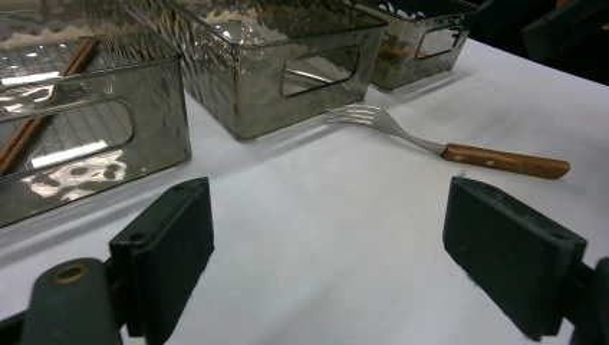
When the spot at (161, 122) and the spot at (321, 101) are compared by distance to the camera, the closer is the spot at (161, 122).
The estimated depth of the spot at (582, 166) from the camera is 28.3 cm.
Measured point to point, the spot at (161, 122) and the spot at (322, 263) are 12.7 cm apart.
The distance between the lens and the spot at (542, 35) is 18.6 cm.
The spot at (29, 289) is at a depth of 14.6 cm.
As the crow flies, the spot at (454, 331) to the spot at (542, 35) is 17.9 cm.
